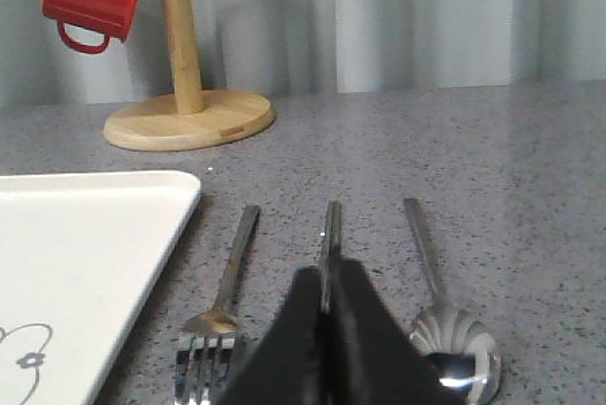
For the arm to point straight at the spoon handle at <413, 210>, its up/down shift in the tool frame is 11.7 cm down.
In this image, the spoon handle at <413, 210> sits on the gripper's right.
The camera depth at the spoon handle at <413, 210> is 40.7 cm.
